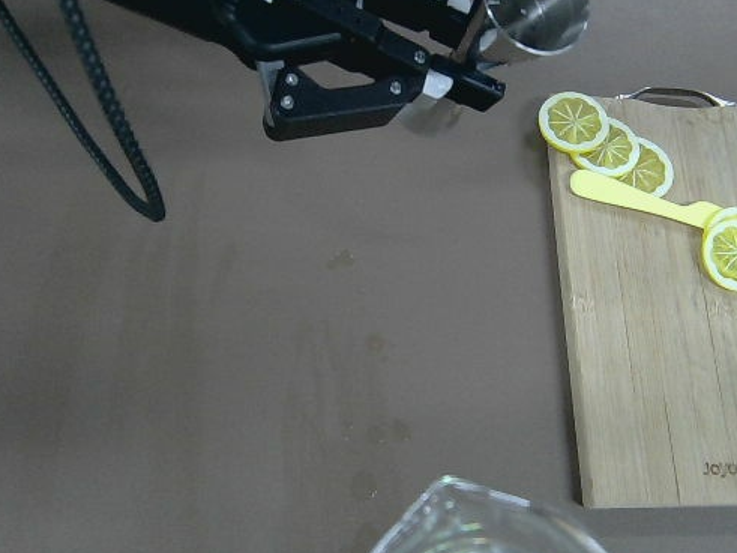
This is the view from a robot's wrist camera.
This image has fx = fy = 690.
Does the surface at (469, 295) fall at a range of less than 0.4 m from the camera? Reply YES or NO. NO
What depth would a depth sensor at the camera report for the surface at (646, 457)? approx. 0.477 m
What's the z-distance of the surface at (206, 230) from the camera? approx. 0.523 m
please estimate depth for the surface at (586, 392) approx. 0.489 m
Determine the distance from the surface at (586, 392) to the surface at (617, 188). approx. 0.164 m
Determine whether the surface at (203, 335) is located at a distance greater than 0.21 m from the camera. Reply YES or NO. YES
